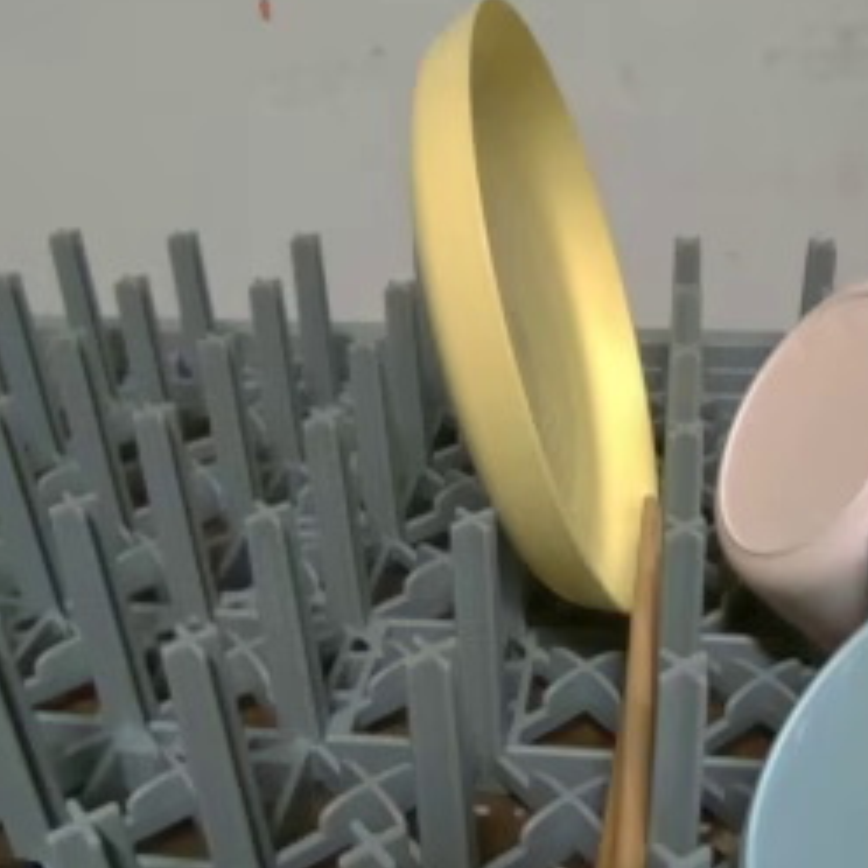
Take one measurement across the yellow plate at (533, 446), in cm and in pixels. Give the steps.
Physical size ~ 15.6 cm
Edges: (457, 23), (603, 608)
Apparent size = sqrt((603 - 457)**2 + (608 - 23)**2) = 603 px
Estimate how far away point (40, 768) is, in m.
0.274
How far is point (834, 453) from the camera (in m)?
0.305
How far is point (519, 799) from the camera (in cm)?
31.4
